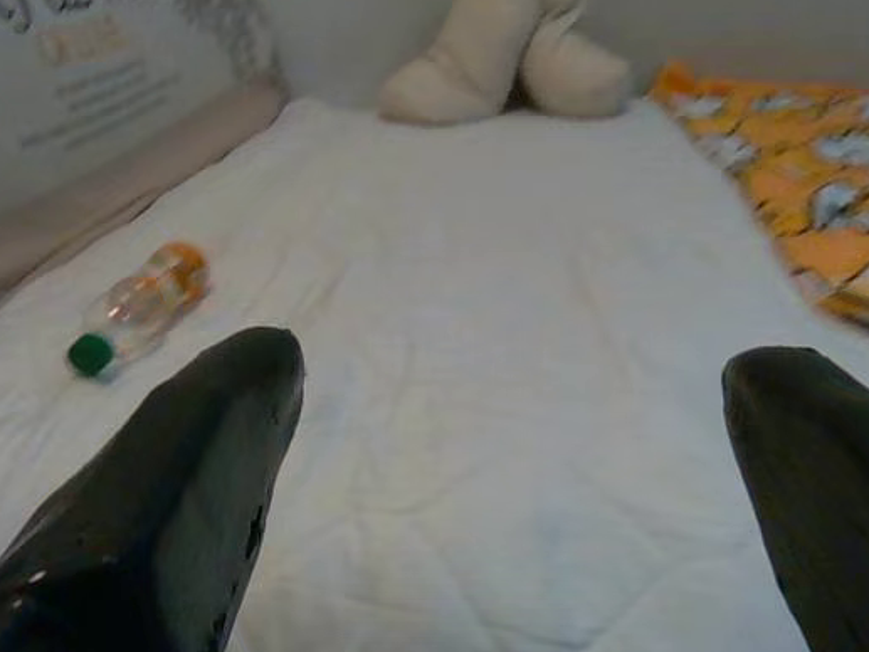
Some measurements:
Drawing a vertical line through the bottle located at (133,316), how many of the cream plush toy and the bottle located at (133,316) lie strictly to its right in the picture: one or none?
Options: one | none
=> one
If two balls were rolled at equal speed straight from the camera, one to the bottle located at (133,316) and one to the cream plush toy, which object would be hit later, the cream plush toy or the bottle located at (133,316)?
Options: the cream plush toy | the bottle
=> the cream plush toy
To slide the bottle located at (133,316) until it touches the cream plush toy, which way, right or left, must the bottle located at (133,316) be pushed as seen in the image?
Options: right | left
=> right
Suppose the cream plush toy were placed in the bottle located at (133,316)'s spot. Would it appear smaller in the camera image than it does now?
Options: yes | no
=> no
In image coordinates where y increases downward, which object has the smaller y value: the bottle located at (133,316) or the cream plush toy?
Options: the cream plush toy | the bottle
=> the cream plush toy
